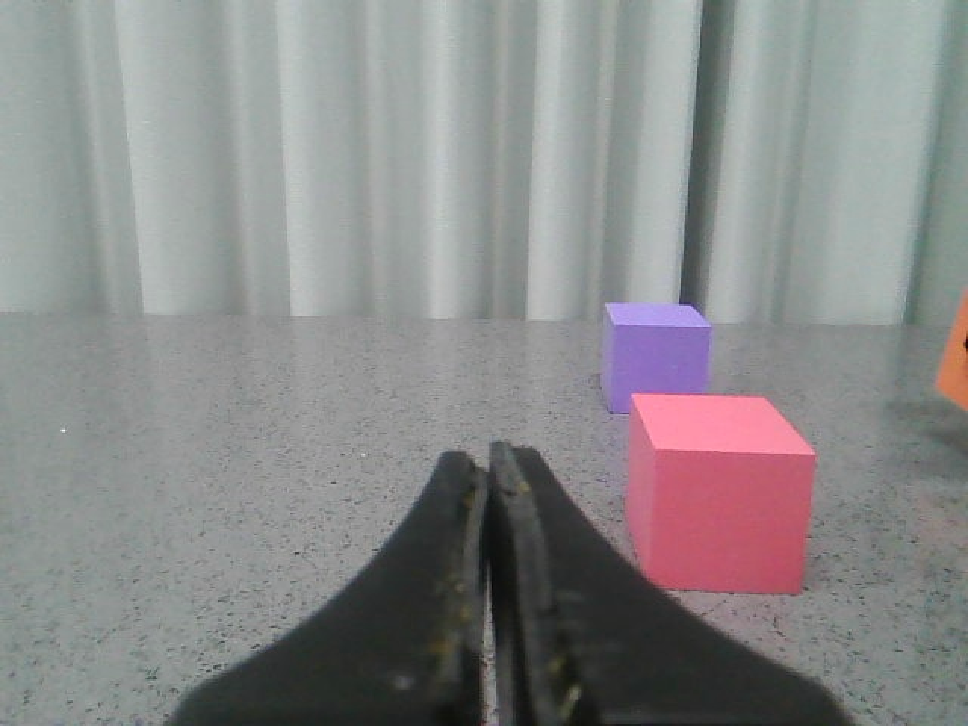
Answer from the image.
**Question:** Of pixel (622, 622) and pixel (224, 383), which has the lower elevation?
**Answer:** Pixel (224, 383)

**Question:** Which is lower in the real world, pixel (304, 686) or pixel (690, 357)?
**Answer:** Pixel (690, 357)

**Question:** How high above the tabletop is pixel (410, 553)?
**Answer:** 13 cm

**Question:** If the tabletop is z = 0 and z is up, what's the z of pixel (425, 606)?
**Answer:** 13 cm

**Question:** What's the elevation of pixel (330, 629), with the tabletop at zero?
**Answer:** 13 cm

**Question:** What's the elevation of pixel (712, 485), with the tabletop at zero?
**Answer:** 5 cm

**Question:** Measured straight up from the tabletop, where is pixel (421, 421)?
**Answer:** 0 cm

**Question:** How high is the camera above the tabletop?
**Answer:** 17 cm

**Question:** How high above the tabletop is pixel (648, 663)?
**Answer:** 13 cm

